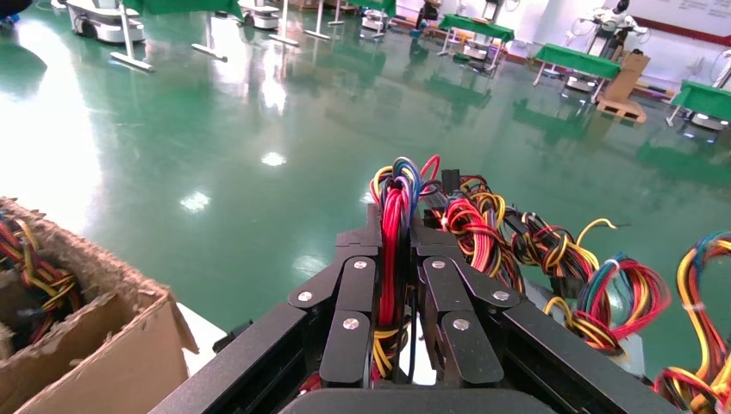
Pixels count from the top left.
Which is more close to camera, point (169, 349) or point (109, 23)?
point (169, 349)
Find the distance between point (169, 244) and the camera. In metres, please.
about 1.67 metres
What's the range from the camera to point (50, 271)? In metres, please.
about 0.36 metres
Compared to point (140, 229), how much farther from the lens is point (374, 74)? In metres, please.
about 2.74 metres
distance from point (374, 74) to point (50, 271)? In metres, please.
about 4.43 metres
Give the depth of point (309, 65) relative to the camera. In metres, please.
about 4.30 metres
